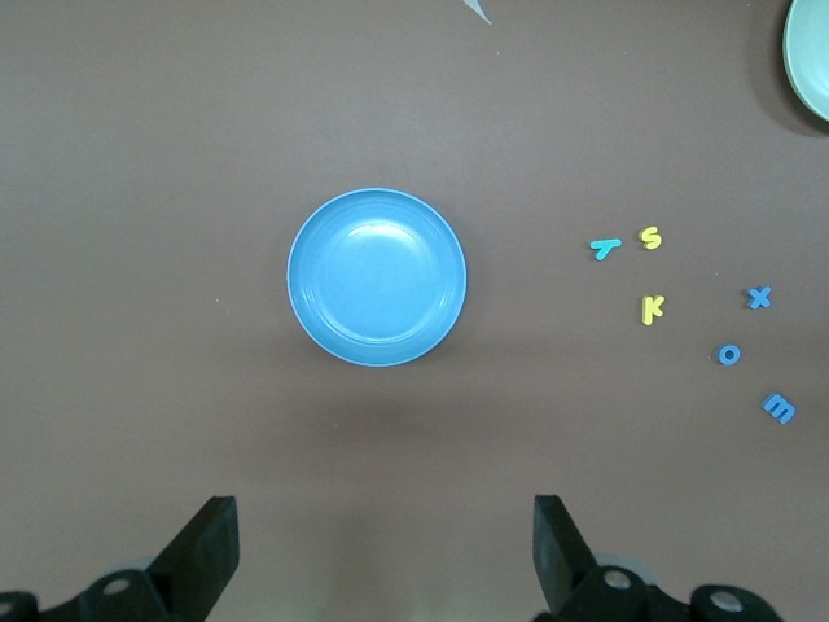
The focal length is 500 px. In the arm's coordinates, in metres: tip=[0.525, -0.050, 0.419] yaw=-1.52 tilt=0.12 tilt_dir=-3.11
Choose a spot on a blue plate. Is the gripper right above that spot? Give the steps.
Blue plate: at (376, 262)
Going straight down, the gripper lands at: (410, 295)
Offset right in the image ≈ -0.037 m
Offset up in the image ≈ 0.038 m
Image right, in the arm's axes = (cos(yaw), sin(yaw)) = (cos(-1.52), sin(-1.52)) = (0.051, -0.999)
Image up, in the arm's axes = (-sin(yaw), cos(yaw)) = (0.999, 0.051)
Move = offset right × image right + offset up × image up = -0.037 × (0.051, -0.999) + 0.038 × (0.999, 0.051) = (0.036, 0.039) m
Target = tip + move = (0.525, -0.050) + (0.036, 0.039) = (0.561, -0.011) m
Distance to move = √(0.036² + 0.039²) = 0.053 m
Lined up (within 0.02 m)? 0.053 ≥ 0.02, so no
